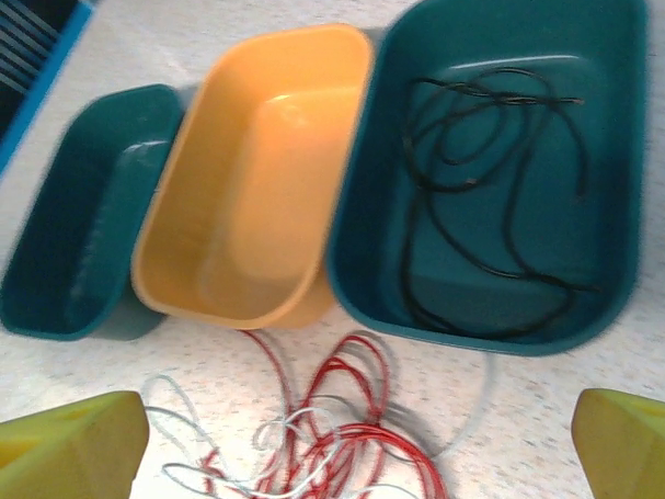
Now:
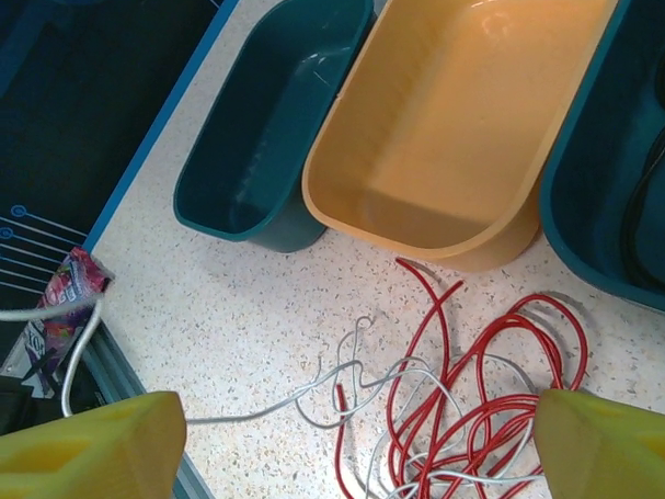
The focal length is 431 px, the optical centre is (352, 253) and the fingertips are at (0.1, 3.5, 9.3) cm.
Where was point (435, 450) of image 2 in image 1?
[290, 491]
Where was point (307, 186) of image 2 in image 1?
[139, 275]
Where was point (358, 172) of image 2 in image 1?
[190, 254]
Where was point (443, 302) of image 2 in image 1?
[280, 358]
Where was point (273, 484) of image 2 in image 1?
out of view
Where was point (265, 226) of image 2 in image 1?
[102, 321]
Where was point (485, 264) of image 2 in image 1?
[304, 320]
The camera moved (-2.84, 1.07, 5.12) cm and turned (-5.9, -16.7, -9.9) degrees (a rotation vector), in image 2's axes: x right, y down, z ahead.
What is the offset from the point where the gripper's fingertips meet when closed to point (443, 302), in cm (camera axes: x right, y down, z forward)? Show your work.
In image 1: (280, 358)
Lens distortion: small
With the camera's turn undone = (280, 358) rotated by (5.9, 16.7, 9.9) degrees = (393, 308)
Disparity in x = 393 - 443 = -50 px
Pixels from centre = 393 - 352 = 41 px
Depth = (focal length * move right - pixels from centre * move ahead) / disparity = (431 * (-2.84) - 41 * 5.12) / (-50) = (-1224.04 - 209.92) / (-50) = -1433.96 / (-50) = 28.7 cm
Right of the camera = (x - centre x) * depth / focal length = (443 - 352) * 28.7 / 431 = 6.1 cm
Down from the camera = (y - centre y) * depth / focal length = (302 - 253) * 28.7 / 431 = 3.3 cm
From the fingertips = (right, down, depth) - fingertips = (6.1, 3.3, 28.7) - (0.1, 3.5, 9.3) = (6.0, -0.2, 19.4) cm
Between the fingers? no
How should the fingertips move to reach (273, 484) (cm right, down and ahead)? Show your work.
In image 1: out of view, so can't triangulate
Depth by eye ~ 30.7 cm
Right of the camera ~ -5.7 cm
Down from the camera ~ 16.6 cm
From the fingertips = (right, down, depth) - fingertips = (-5.7, 16.6, 30.7) - (0.1, 3.5, 9.3) = (-5.8, 13.1, 21.4) cm
Between the fingers? no
